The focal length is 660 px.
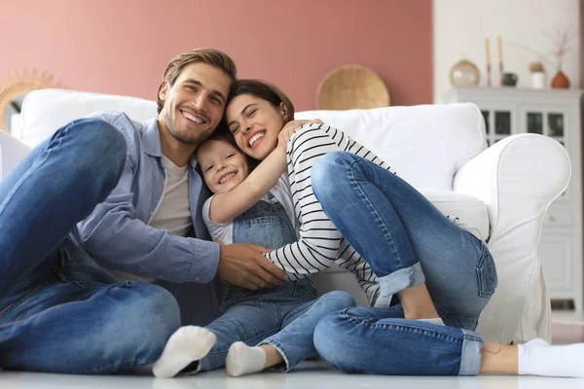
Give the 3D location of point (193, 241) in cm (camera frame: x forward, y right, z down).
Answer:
(140, -21, 10)

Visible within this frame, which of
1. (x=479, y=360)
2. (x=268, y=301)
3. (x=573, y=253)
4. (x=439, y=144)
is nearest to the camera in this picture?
(x=479, y=360)

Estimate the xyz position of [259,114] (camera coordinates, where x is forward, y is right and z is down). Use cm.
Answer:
(160, -8, -19)

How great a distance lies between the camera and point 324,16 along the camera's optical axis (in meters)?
5.02

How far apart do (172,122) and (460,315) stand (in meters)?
0.82

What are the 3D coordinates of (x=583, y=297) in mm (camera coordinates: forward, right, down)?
(4516, 1994, 702)

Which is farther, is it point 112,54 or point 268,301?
point 112,54

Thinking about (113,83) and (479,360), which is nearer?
(479,360)

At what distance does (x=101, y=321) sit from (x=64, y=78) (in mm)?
4053

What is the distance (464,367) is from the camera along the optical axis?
46.1 inches

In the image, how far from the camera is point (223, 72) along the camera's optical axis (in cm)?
171

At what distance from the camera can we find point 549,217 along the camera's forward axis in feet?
14.9

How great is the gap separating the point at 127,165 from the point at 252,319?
0.45 metres

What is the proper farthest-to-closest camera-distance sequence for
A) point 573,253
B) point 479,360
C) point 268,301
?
point 573,253
point 268,301
point 479,360

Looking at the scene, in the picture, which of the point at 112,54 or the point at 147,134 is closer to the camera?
the point at 147,134

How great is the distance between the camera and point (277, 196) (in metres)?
1.59

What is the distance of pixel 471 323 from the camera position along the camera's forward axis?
139 cm

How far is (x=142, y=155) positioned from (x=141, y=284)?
1.52ft

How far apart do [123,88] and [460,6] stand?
2.65 m

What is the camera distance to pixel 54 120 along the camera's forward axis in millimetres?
2062

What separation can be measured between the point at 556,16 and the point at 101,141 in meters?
4.87

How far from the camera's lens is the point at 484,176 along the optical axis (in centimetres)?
188

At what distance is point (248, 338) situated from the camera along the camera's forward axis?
4.34 feet
